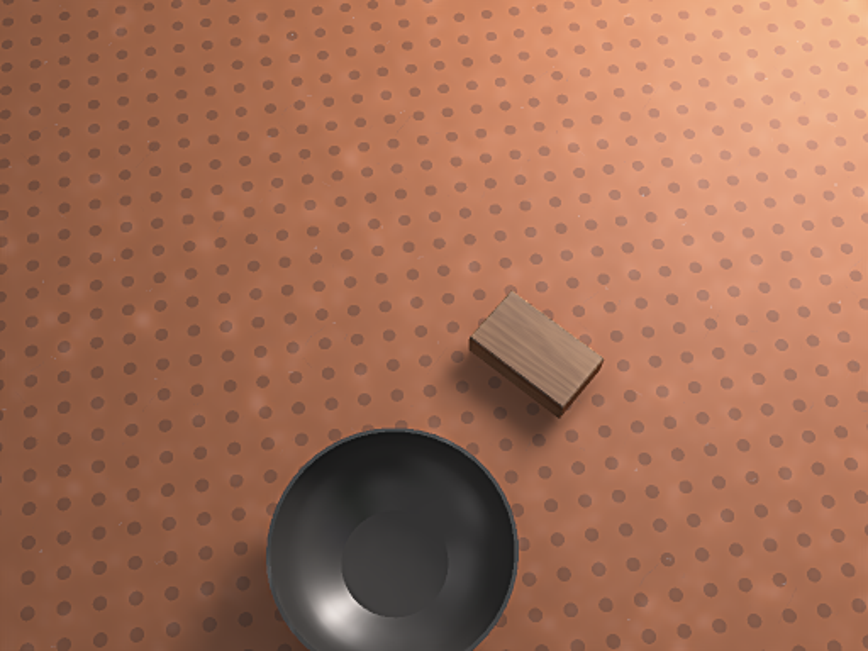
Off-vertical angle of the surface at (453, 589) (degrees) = 65
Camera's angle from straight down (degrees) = 24
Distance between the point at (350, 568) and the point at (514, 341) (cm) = 16
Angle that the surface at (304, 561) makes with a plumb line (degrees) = 54
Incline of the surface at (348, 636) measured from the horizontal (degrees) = 34
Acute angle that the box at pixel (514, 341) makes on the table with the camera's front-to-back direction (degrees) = 50
